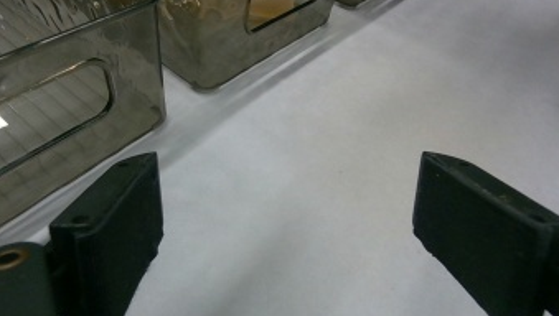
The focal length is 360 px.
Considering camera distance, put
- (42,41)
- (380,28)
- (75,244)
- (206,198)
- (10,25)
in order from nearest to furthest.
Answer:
1. (75,244)
2. (42,41)
3. (206,198)
4. (10,25)
5. (380,28)

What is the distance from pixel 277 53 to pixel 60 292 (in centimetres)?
23.4

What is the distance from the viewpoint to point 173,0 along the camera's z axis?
19.1 cm

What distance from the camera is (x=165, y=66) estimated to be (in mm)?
238

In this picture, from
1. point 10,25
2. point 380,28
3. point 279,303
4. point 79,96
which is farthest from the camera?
point 380,28

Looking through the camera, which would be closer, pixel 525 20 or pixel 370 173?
pixel 370 173

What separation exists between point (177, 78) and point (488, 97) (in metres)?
0.228

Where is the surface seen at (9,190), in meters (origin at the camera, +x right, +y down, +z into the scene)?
(-0.112, 0.013, 0.142)

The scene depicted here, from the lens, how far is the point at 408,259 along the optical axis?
6.89 inches

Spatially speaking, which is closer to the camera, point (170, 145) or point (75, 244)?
point (75, 244)

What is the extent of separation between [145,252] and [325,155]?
143 millimetres

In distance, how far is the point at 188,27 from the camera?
0.642 ft

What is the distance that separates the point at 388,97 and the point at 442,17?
157mm

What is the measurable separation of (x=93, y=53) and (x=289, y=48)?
0.542ft

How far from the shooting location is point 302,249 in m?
0.169

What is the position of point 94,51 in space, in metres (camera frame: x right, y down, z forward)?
(-0.074, -0.043, 0.138)

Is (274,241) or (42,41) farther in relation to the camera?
(274,241)

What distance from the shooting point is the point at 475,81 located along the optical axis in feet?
0.935

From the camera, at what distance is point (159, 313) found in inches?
5.55

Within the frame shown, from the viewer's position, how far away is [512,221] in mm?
71

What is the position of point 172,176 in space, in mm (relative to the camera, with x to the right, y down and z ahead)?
(-56, 10, 184)

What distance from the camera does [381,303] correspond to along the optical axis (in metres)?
0.159

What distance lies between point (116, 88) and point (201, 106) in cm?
6.7
